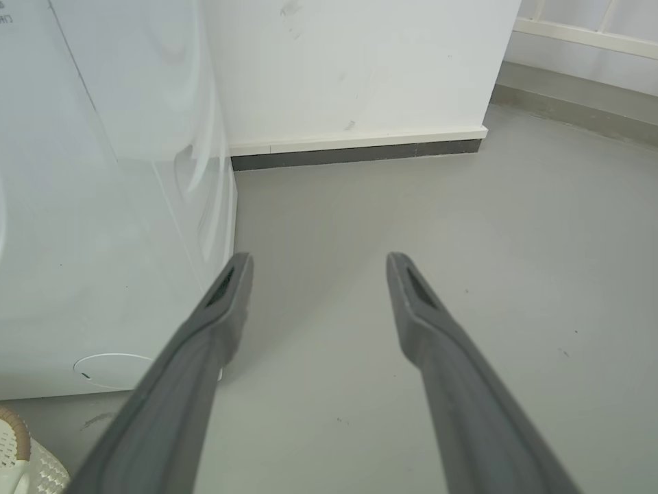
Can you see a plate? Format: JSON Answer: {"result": false}
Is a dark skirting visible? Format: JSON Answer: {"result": true}
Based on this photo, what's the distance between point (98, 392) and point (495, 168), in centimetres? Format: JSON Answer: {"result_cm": 101.8}
